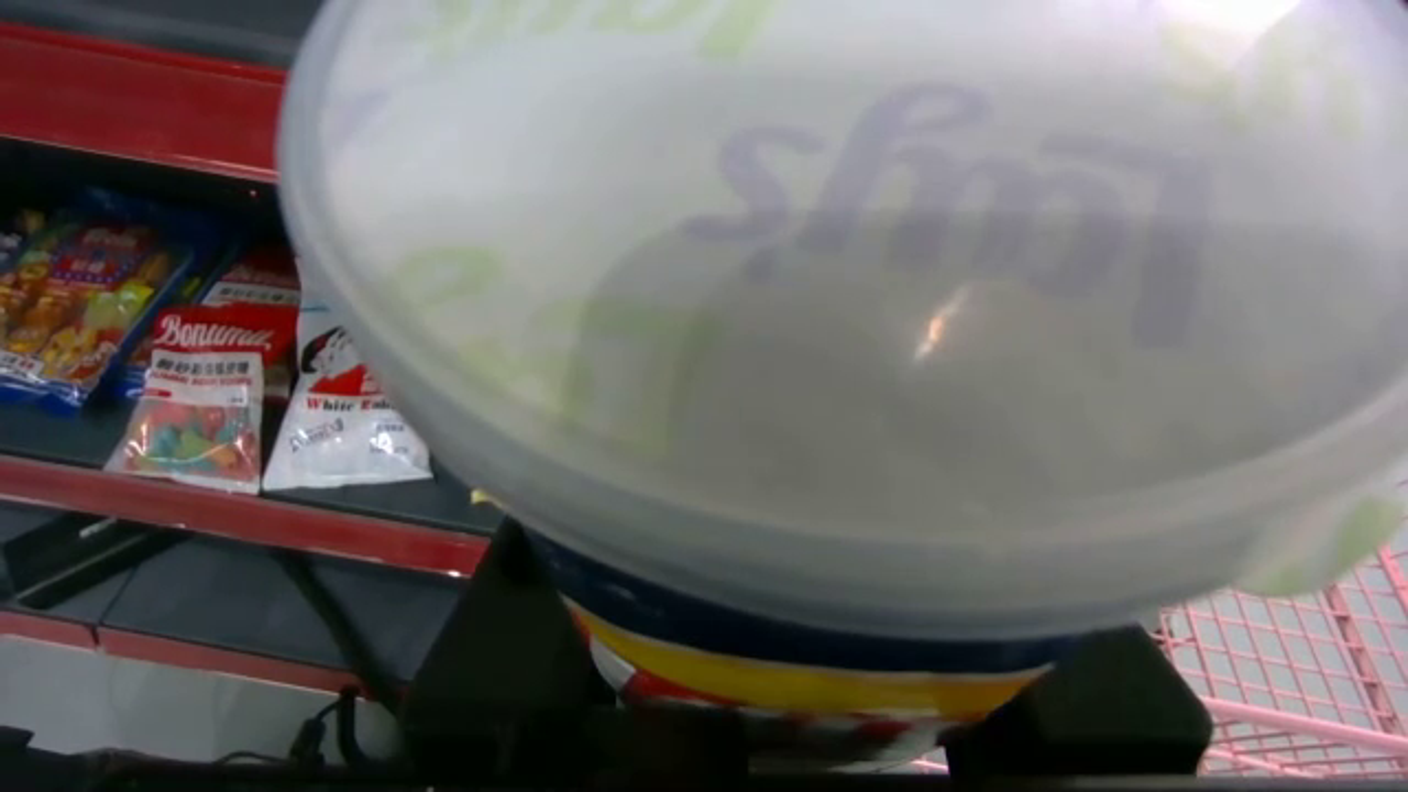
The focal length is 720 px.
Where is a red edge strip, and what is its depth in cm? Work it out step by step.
Pixel: (104, 97)
Endpoints: (127, 156), (146, 50)
Apparent size = √((146 − 127)² + (156 − 50)²) = 108 px
Real size ≈ 4.0 cm
Distance = focal length × real size ÷ apparent size = 720 × 4.0 ÷ 108 = 26.7 cm
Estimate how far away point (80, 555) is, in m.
0.938
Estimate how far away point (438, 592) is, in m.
0.966
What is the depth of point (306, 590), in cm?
95.5
